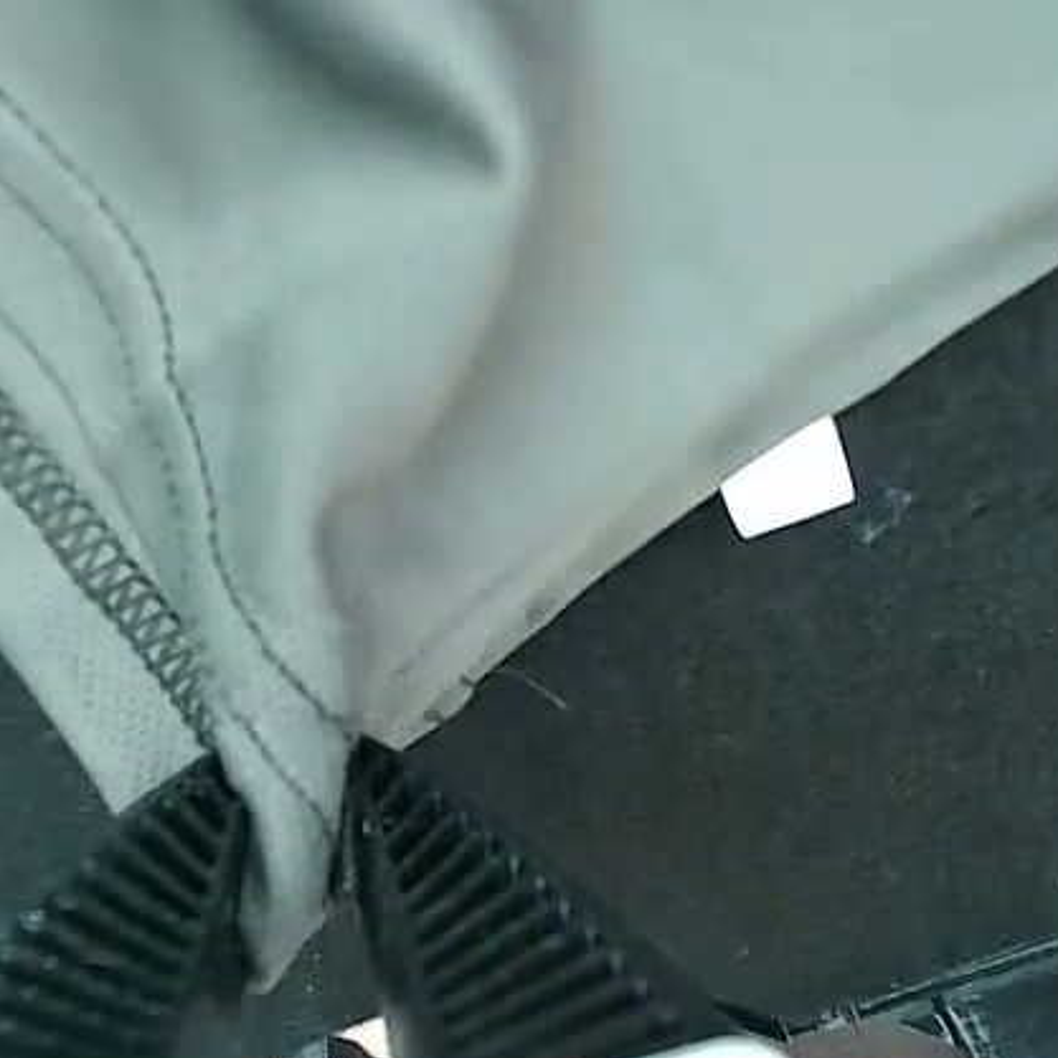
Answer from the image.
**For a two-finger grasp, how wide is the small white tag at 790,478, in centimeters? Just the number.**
1.6

